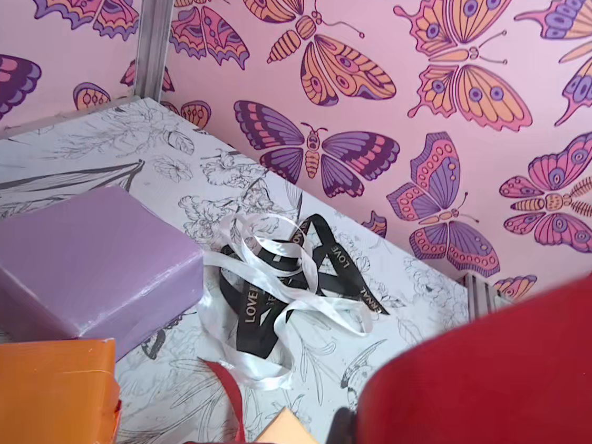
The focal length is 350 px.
<question>Distance of the spot at (211, 431) from the lens, in inches?</question>
<answer>approximately 13.6in</answer>
<question>Distance of the spot at (82, 162) from the lens, in inches?</question>
<answer>approximately 21.5in</answer>
<question>Distance of the spot at (200, 134) from the lens, in inches?</question>
<answer>approximately 27.7in</answer>
<question>Distance of the spot at (564, 37) from the lens, in inches?</question>
<answer>approximately 18.0in</answer>
